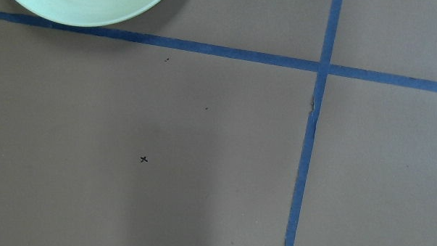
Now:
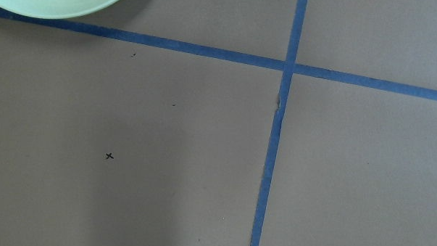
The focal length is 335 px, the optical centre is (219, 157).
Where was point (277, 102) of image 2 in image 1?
[312, 104]
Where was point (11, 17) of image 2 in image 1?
[50, 26]
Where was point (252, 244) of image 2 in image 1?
out of view
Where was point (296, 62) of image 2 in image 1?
[331, 62]
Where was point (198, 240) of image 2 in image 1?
[231, 243]
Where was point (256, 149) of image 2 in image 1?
[289, 151]
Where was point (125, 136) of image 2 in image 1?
[159, 140]
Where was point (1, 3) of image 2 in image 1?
[42, 13]
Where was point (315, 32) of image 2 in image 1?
[351, 31]
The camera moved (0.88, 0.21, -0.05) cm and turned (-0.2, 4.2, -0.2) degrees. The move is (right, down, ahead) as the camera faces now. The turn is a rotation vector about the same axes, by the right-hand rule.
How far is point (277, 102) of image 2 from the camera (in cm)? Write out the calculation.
In image 1: (312, 104)
Lens distortion: small
With the camera's turn undone = (312, 104) rotated by (0.2, -4.2, 0.2) degrees = (286, 104)
Parallax in x = 286 - 277 = 9 px, too small to triangulate
Depth: about 35.0 cm
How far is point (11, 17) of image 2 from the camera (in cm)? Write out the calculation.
In image 1: (50, 26)
Lens distortion: small
With the camera's turn undone = (50, 26) rotated by (0.2, -4.2, 0.2) degrees = (18, 19)
Parallax in x = 18 - 11 = 7 px, too small to triangulate
Depth: about 34.2 cm
